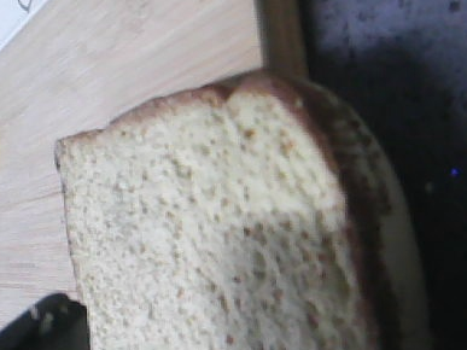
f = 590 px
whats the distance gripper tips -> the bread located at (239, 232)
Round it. 0.03 m.
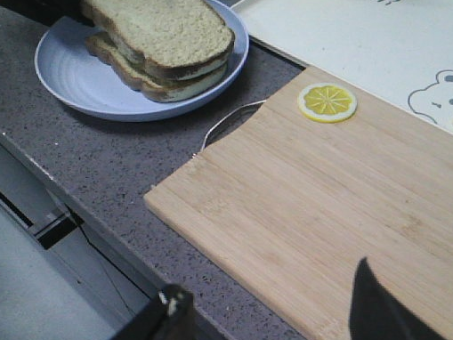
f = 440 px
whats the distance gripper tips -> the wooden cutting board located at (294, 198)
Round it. 0.25 m.
